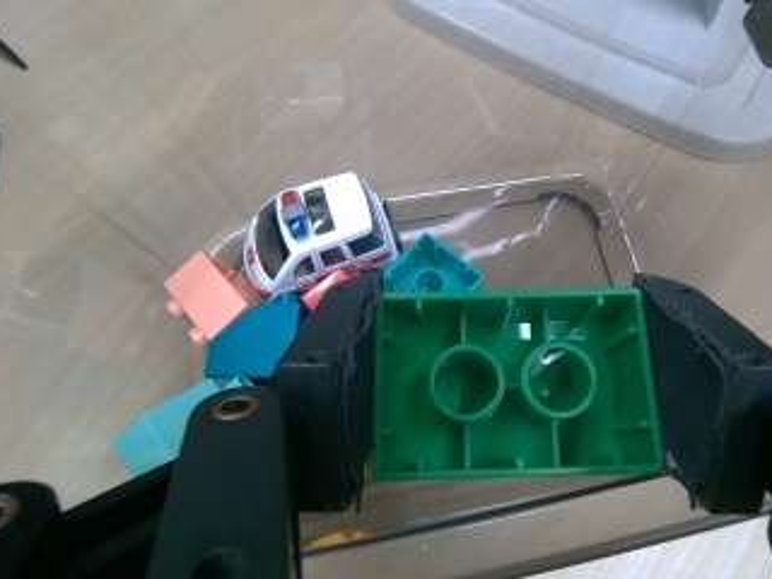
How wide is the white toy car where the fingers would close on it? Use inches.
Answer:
1.4
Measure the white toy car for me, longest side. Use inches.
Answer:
2.5
